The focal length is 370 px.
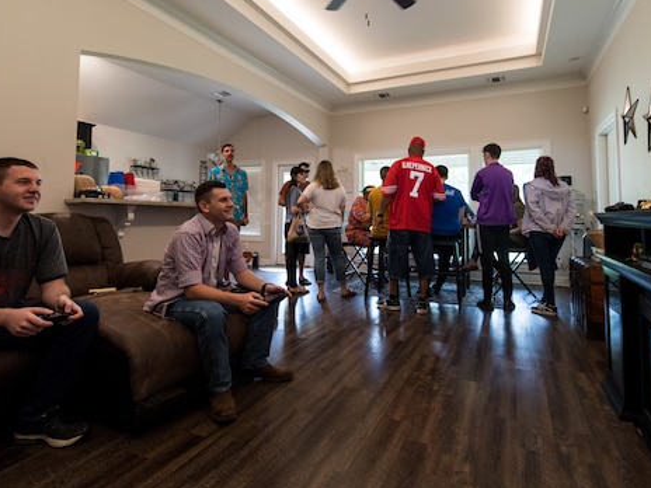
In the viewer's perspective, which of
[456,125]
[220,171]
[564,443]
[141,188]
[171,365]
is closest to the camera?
[564,443]

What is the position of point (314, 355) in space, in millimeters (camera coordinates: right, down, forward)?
(-61, 712, 2344)

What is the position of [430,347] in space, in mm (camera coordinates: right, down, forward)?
(720, 704, 2468)

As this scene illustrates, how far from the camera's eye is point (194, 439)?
1.46 meters

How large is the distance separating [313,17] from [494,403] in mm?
4744

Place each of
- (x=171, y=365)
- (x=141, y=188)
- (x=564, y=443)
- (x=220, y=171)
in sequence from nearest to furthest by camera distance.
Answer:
1. (x=564, y=443)
2. (x=171, y=365)
3. (x=141, y=188)
4. (x=220, y=171)

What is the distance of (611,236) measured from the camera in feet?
5.37

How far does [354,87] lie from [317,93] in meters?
0.62

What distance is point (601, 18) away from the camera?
3.68 metres

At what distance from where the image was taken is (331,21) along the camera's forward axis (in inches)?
184

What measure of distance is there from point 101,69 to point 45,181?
10.9 ft

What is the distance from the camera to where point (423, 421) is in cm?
155

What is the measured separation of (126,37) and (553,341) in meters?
4.26

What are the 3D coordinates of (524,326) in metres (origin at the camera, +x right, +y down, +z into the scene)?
(1.63, 0.67, 2.92)

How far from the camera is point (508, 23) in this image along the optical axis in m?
4.53

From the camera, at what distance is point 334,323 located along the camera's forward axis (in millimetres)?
3064

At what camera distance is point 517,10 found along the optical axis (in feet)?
13.9

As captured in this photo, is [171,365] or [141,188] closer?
[171,365]

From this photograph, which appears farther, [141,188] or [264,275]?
[264,275]

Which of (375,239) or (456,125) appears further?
(456,125)

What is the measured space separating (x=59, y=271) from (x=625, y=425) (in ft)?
8.10

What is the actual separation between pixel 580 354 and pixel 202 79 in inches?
172

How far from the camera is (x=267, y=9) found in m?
4.09
